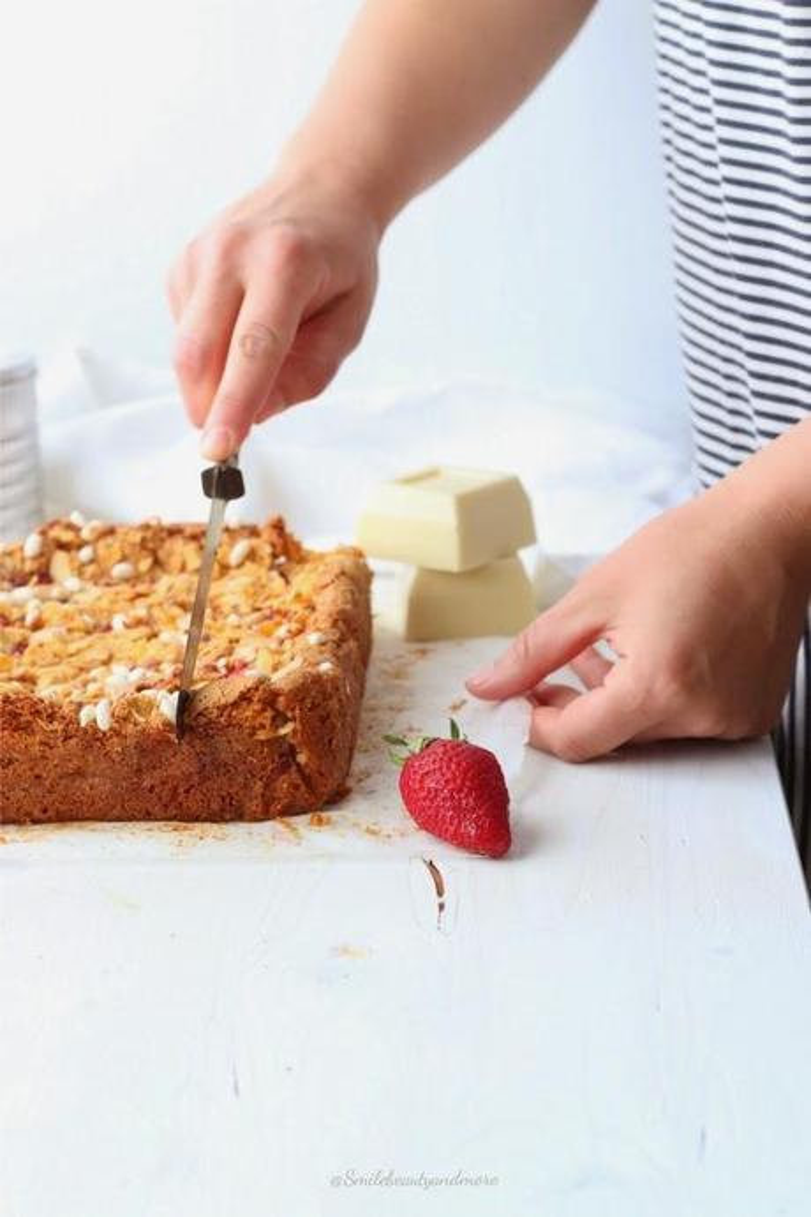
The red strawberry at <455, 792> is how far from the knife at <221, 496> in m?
0.17 m
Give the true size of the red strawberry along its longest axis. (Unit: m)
0.06 m
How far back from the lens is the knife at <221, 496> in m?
1.20 m
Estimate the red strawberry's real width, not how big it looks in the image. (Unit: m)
0.04 m
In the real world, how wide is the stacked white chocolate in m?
0.07 m
